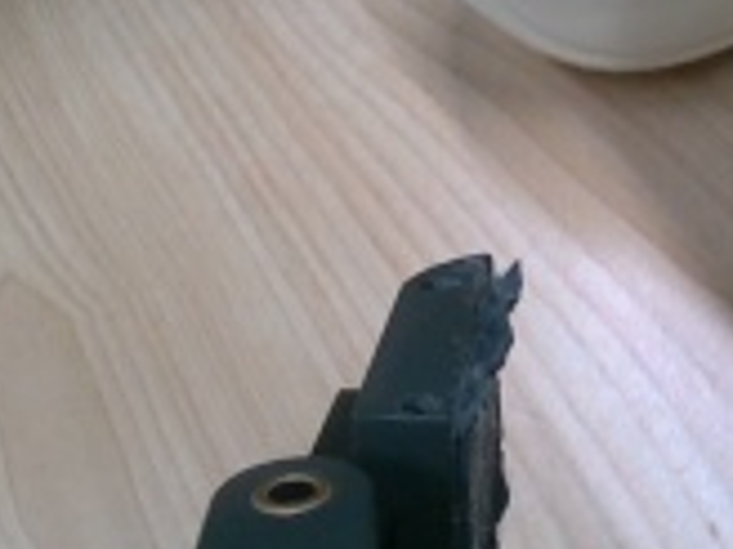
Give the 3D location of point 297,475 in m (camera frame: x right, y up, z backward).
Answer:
(-0.005, -0.015, -0.074)

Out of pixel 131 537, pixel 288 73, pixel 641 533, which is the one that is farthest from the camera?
pixel 288 73

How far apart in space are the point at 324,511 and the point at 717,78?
0.575 ft

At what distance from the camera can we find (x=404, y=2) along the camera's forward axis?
257mm

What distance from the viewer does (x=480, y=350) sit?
0.280ft

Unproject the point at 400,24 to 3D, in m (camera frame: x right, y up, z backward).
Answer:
(0.009, 0.064, -0.253)

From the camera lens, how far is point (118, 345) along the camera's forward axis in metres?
0.220

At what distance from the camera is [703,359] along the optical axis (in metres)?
0.175

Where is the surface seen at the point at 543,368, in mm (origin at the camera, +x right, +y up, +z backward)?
(34, -18, -185)

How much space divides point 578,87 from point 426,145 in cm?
3.8

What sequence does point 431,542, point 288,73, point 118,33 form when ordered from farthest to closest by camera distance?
point 118,33
point 288,73
point 431,542

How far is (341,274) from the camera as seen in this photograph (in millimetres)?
213

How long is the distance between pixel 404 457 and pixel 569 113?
15.9 centimetres

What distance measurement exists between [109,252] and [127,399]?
0.041m

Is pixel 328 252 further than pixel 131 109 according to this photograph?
No

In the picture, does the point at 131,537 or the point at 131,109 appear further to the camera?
the point at 131,109

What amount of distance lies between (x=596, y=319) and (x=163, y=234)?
103mm

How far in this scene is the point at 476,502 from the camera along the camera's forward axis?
8.0 cm

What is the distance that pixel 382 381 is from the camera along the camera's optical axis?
0.081 meters

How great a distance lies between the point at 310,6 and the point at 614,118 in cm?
9.4

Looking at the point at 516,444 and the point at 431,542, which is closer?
the point at 431,542

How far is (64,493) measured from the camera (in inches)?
8.02

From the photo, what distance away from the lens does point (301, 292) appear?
21.3 centimetres
